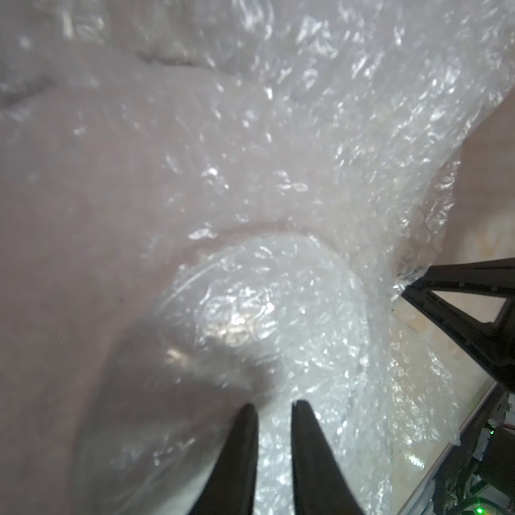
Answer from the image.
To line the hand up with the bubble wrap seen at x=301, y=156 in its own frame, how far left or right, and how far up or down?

Right by 0.4 in / up by 2.8 in.

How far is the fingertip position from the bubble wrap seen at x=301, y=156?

Roughly 3.2 in.

